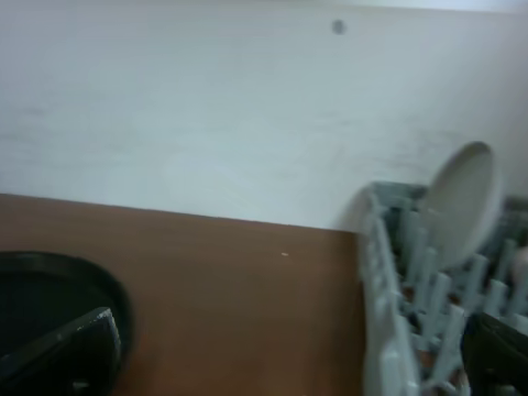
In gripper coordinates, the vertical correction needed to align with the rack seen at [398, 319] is 4.9 inches down.
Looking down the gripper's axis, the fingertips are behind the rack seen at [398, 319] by 5.3 inches.
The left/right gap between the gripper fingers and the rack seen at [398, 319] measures 3.3 inches to the right.
